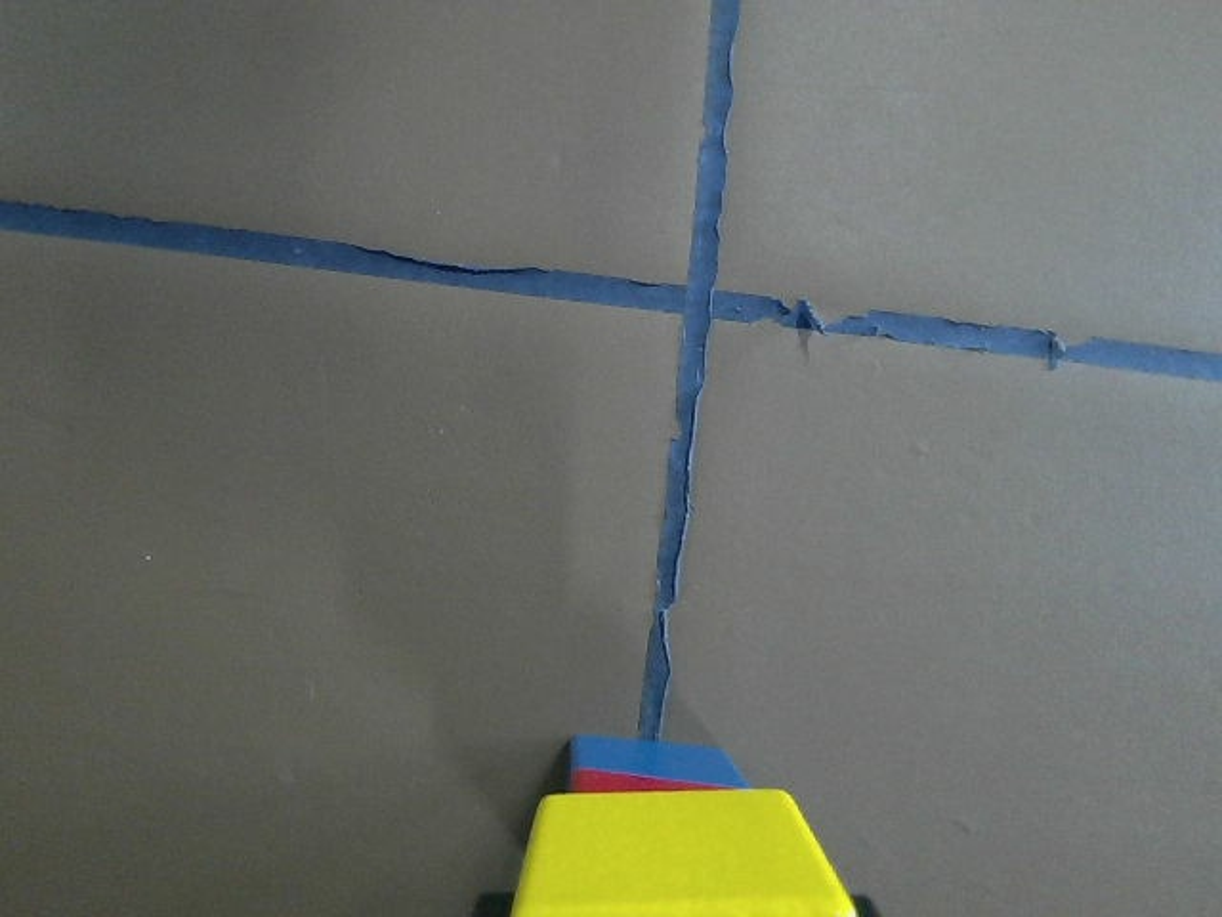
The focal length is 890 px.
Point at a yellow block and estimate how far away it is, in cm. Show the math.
Location: (701, 851)
Endpoints: (527, 853), (821, 853)
Span in pixels = 821 - 527 = 294 px
Actual span ~ 5.2 cm
Depth = focal length * actual span / span in pixels = 890 * 5.2 / 294 = 15.7 cm
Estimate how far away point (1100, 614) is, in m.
0.302
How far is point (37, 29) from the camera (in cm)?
29.2
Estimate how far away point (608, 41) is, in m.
0.306
